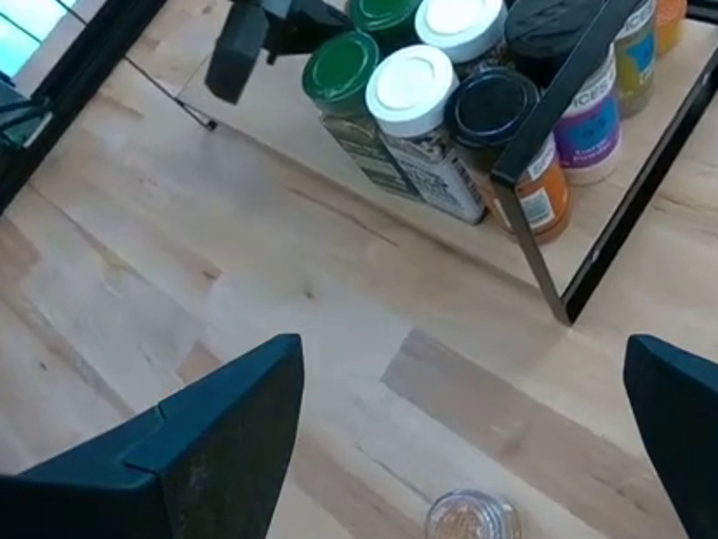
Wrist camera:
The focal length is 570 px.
Input: How far is the point at column 407, row 174 from where the picture was taken?
A. 9.3 centimetres B. 14.2 centimetres C. 21.6 centimetres D. 32.9 centimetres
Output: D.
Input: hey which is further back, the point at column 543, row 350 or the point at column 143, row 332
A. the point at column 143, row 332 B. the point at column 543, row 350
Output: A.
Input: What distance is there between the point at column 485, row 393 and the point at column 543, row 350?
A. 7.1 centimetres B. 2.8 centimetres C. 4.5 centimetres
Output: C.
Input: How far away does the point at column 485, row 393 sit from the point where this was shot?
A. 34.7 centimetres B. 17.3 centimetres
Output: A.
